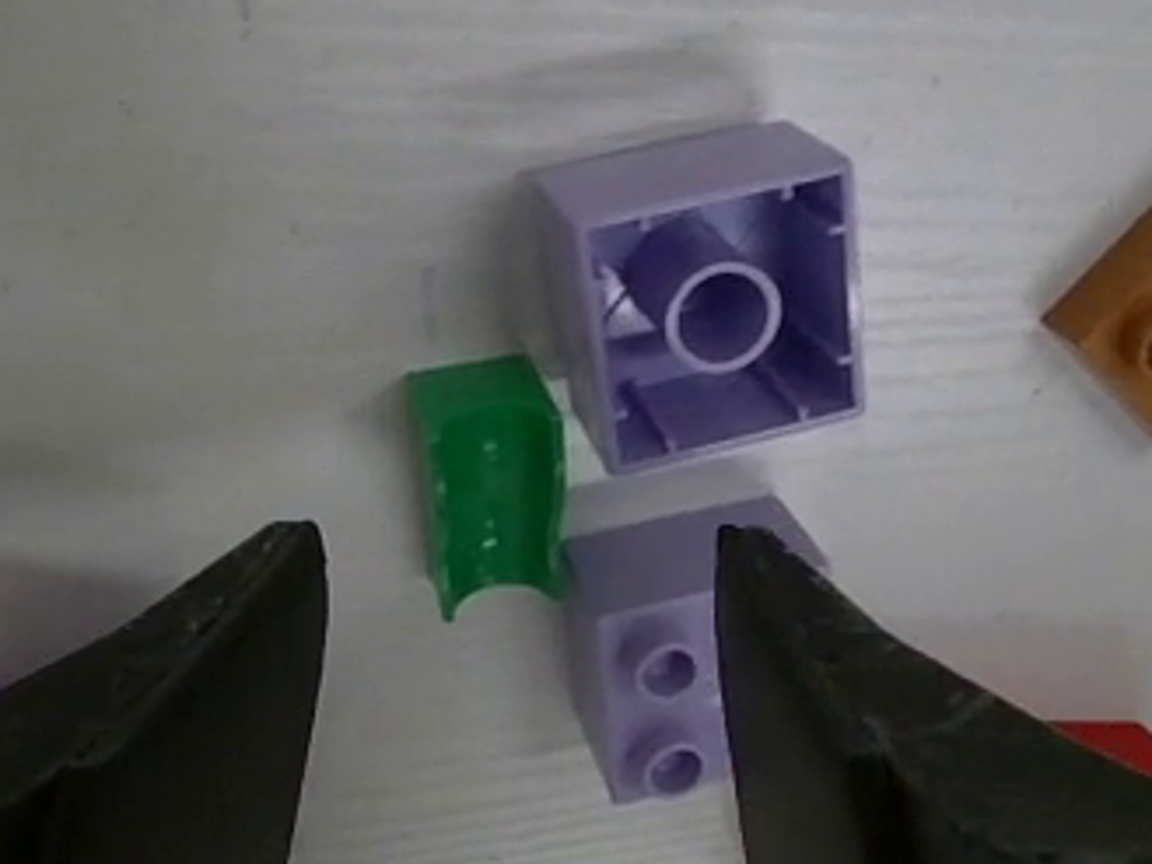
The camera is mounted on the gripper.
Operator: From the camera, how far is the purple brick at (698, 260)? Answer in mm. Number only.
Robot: 146
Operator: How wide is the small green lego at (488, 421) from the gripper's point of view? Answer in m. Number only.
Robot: 0.017
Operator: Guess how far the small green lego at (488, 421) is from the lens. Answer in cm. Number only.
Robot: 16.4
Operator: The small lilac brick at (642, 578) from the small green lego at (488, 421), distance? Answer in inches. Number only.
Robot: 1.2
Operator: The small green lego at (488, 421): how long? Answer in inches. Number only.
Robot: 1.1
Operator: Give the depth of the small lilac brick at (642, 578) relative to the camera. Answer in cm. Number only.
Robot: 17.4
